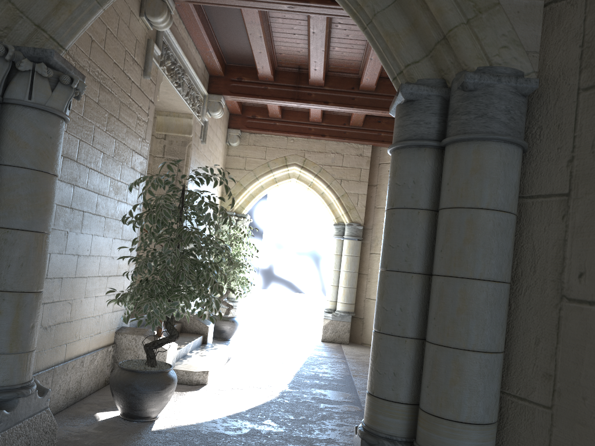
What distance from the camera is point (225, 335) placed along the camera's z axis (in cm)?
652

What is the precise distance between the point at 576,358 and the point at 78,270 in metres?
2.75

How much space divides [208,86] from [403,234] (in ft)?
15.6

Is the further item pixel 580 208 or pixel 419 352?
pixel 419 352

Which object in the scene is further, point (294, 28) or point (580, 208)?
point (294, 28)

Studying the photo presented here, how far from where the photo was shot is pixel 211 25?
16.7ft

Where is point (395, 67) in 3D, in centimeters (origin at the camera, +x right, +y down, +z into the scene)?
(37, -68, 195)

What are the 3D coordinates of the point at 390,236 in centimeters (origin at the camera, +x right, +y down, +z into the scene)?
(35, -4, 191)

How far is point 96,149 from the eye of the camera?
3.27 m

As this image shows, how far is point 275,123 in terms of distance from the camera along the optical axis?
7.49 m

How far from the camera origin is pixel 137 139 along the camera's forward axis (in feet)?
13.0

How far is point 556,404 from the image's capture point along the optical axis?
1.60 meters

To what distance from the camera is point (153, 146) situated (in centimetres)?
553

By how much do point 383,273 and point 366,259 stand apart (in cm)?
581

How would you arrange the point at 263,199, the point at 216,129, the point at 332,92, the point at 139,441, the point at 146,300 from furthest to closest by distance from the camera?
1. the point at 263,199
2. the point at 216,129
3. the point at 332,92
4. the point at 146,300
5. the point at 139,441

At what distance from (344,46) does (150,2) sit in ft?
7.22

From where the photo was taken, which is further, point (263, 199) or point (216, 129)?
point (263, 199)

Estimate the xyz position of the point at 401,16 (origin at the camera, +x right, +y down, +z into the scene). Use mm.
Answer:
(386, -853, 1905)

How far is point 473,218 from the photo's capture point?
169 centimetres

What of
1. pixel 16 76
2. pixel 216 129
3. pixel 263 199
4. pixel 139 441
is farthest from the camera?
pixel 263 199

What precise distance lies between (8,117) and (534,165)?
1.90 m

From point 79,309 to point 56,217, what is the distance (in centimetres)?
70

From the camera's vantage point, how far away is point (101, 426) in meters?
2.95
